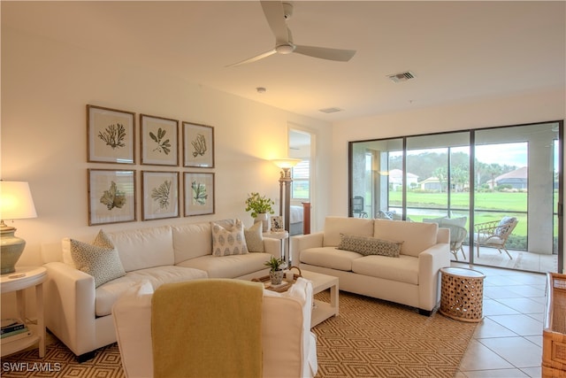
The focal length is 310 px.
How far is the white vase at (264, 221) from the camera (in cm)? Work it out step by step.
Edge pixels: (263, 213), (263, 232)
Actual size ≈ 29.7 cm
Size in pixels = 232 - 213 = 19 px
Depth = focal length × actual size / size in pixels = 310 × 29.7 / 19 = 484.6 cm
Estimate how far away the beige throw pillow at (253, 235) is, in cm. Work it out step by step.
Edge pixels: (256, 222), (259, 252)
Actual size ≈ 40.2 cm
Size in pixels = √((259 - 256)² + (252 - 222)²) = 30 px
Depth = focal length × actual size / size in pixels = 310 × 40.2 / 30 = 415.4 cm
